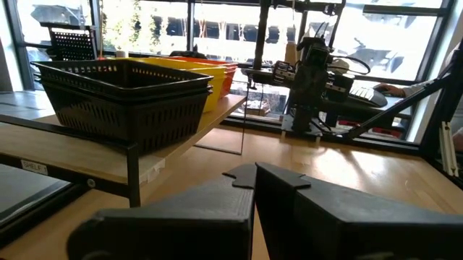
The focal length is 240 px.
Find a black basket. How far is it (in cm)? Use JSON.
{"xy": [119, 79], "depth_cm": 32.9}
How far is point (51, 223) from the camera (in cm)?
31.1
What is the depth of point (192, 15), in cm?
301.0
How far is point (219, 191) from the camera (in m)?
0.067
